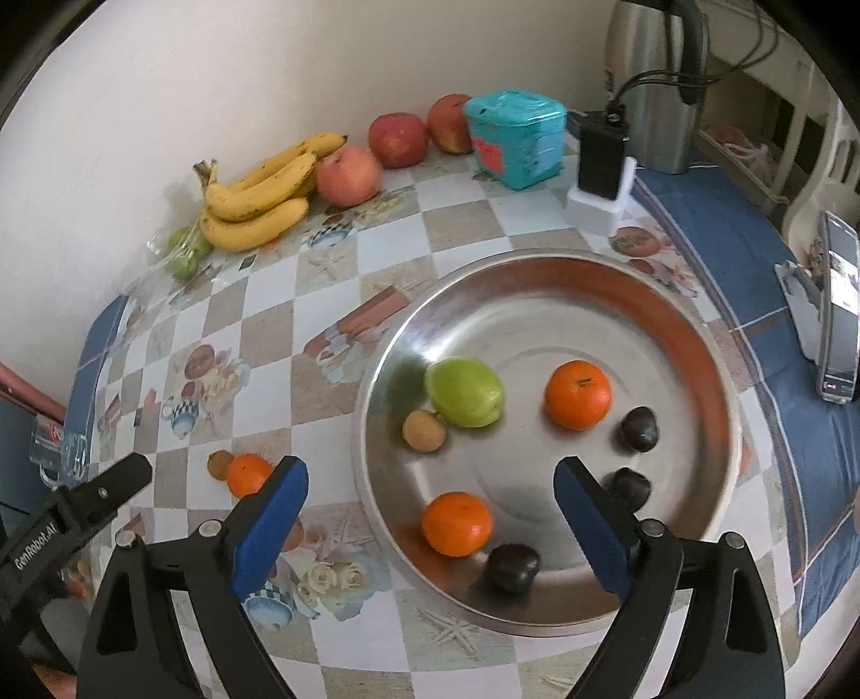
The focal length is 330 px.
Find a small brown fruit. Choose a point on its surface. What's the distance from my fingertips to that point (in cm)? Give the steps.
Where the fingertips would meet: pixel (430, 460), depth: about 12.9 cm
Small brown fruit: pixel (422, 430), depth: about 18.9 cm
Ahead = object depth - fingertip depth = 18.9 - 12.9 = 6.0 cm
Right of the fingertips: about -0.4 cm
Down from the fingertips: about -0.1 cm
Straight-line distance = sqrt(ahead^2 + right^2 + down^2) = sqrt(6.0^2 + (-0.4)^2 + (-0.1)^2) = 6.0 cm
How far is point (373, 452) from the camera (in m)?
0.184
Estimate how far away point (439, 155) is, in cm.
34.7
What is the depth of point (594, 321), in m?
0.209
